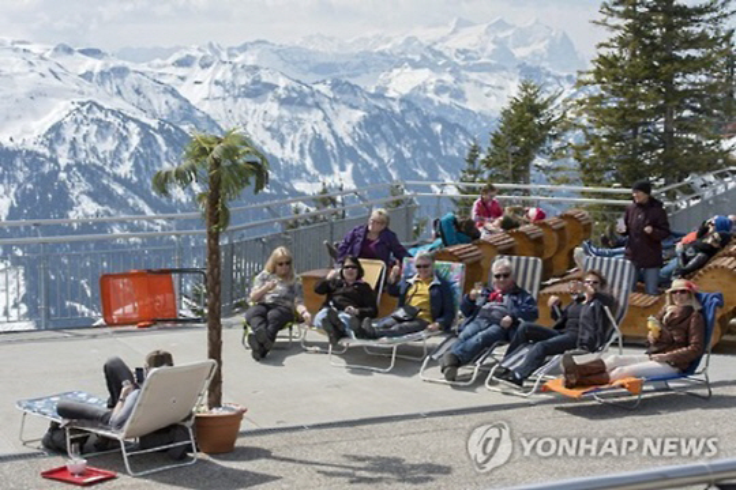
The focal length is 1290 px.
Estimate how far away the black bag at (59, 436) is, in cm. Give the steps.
Edges: (43, 436), (84, 450)
True size ≈ 28.8 cm
Apparent size = √((84 − 43)² + (450 − 436)²) = 43 px
Distance = focal length × true size ÷ apparent size = 1290 × 28.8 ÷ 43 = 864.0 cm
